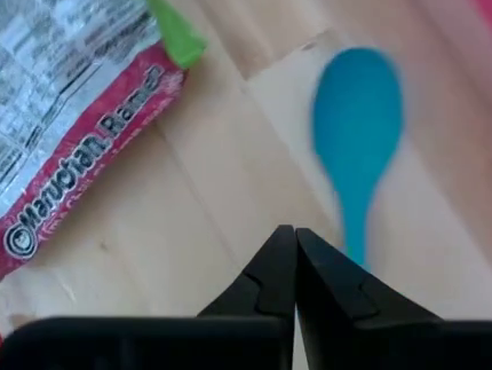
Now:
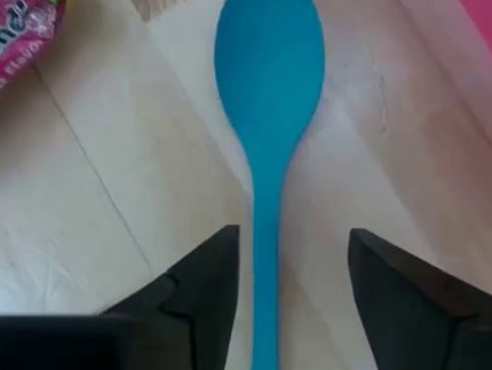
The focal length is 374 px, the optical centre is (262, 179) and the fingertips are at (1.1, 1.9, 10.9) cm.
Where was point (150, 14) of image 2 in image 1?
[250, 73]
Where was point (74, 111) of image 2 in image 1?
[184, 151]
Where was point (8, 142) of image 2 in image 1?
[128, 178]
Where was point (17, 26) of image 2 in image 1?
[151, 87]
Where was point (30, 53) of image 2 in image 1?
[161, 108]
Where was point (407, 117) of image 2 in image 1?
[472, 161]
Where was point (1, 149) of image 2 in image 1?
[122, 184]
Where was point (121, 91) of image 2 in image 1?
[225, 135]
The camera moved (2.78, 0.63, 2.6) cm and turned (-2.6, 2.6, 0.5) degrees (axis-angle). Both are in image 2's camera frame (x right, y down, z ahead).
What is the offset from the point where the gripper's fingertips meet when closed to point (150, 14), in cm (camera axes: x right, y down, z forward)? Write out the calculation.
Same point in image 1: (250, 73)
Lens distortion: small
Without the rotation = (250, 73) rotated by (2.6, -2.6, -0.5) degrees = (232, 54)
Disparity in x = 232 - 150 = 82 px
Pixels from centre = 232 - 262 = -30 px
Depth = (focal length * move right - pixels from centre * move ahead) / disparity = (374 * 2.78 - (-30) * 2.6) / 82 = (1039.72 - (-78)) / 82 = 1117.72 / 82 = 13.6 cm
Right of the camera = (x - centre x) * depth / focal length = (150 - 262) * 13.6 / 374 = -4.1 cm
Down from the camera = (y - centre y) * depth / focal length = (14 - 179) * 13.6 / 374 = -6.0 cm
Offset = (right, down, depth) - fingertips = (-4.1, -6.0, 13.6) - (1.1, 1.9, 10.9) = (-5.2, -7.9, 2.7) cm
Would the fingertips close on that exact spot? no
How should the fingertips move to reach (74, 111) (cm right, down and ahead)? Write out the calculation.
Same point in image 1: (184, 151)
Lens distortion: small
Without the rotation = (184, 151) rotated by (2.6, -2.6, -0.5) degrees = (165, 134)
Disparity in x = 165 - 74 = 91 px
Pixels from centre = 165 - 262 = -97 px
Depth = (focal length * move right - pixels from centre * move ahead) / disparity = (374 * 2.78 - (-97) * 2.6) / 91 = (1039.72 - (-252.2)) / 91 = 1291.92 / 91 = 14.2 cm
Right of the camera = (x - centre x) * depth / focal length = (74 - 262) * 14.2 / 374 = -7.1 cm
Down from the camera = (y - centre y) * depth / focal length = (111 - 179) * 14.2 / 374 = -2.6 cm
Offset = (right, down, depth) - fingertips = (-7.1, -2.6, 14.2) - (1.1, 1.9, 10.9) = (-8.2, -4.5, 3.3) cm
Would the fingertips close on that exact spot? no
